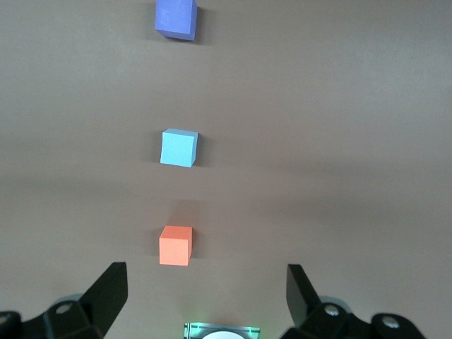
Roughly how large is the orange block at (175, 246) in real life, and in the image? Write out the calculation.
Actual size ≈ 8.3 cm
Endpoints: (175, 226), (175, 265)
Apparent size = 265 − 226 = 39 px
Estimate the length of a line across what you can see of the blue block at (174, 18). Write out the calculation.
Actual size ≈ 6.9 cm
Endpoints: (155, 18), (196, 20)
Apparent size = √((196 − 155)² + (20 − 18)²) = 41 px
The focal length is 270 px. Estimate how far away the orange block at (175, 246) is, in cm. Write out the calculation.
Distance from the camera = focal length × actual size ÷ apparent size = 270 × 8.3 ÷ 39 = 57.5 cm
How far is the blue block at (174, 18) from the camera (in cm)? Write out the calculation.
Distance from the camera = focal length × actual size ÷ apparent size = 270 × 6.9 ÷ 41 = 45.4 cm
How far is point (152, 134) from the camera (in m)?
0.565
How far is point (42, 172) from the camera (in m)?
0.588
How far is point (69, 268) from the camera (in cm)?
65.2
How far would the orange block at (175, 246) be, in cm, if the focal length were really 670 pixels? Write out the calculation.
Distance from the camera = focal length × actual size ÷ apparent size = 670 × 8.3 ÷ 39 = 142.6 cm
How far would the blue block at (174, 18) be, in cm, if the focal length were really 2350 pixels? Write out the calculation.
Distance from the camera = focal length × actual size ÷ apparent size = 2350 × 6.9 ÷ 41 = 395.5 cm
